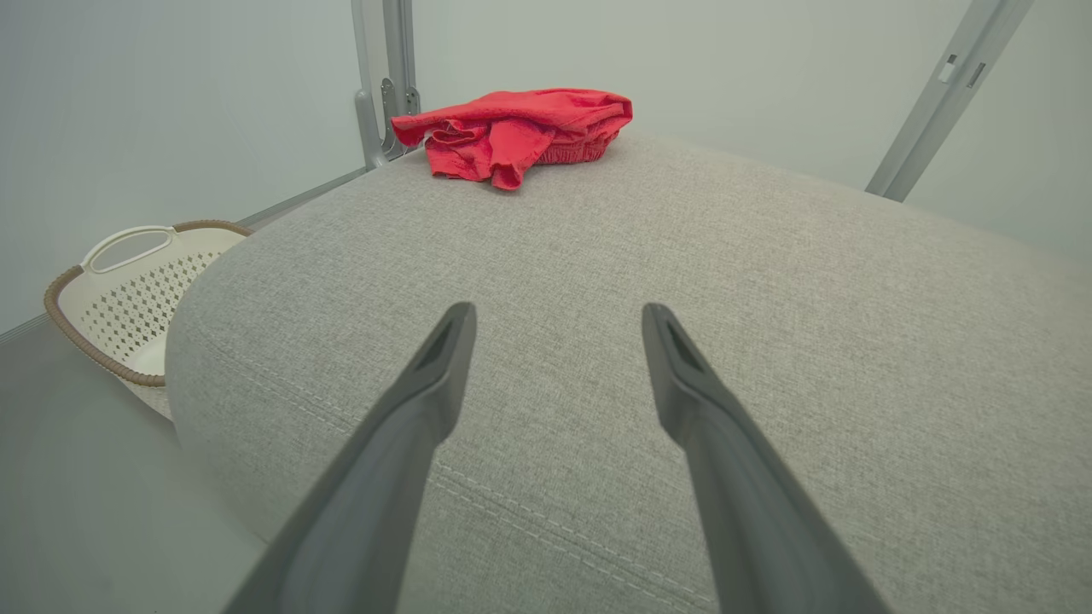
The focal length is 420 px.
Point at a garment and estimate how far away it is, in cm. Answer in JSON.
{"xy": [502, 133], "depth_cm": 35.3}
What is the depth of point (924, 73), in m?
0.598
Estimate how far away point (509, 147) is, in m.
0.350
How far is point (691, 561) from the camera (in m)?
0.168
